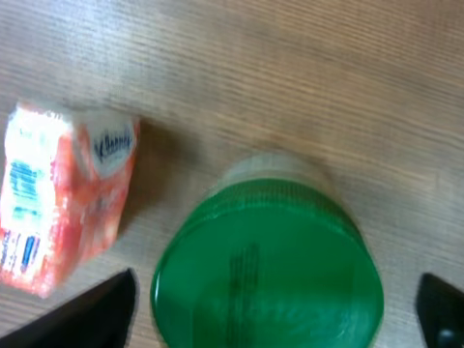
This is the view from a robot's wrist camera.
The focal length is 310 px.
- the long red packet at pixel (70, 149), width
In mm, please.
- 52 mm
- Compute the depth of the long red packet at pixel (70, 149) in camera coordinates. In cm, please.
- 11.0 cm
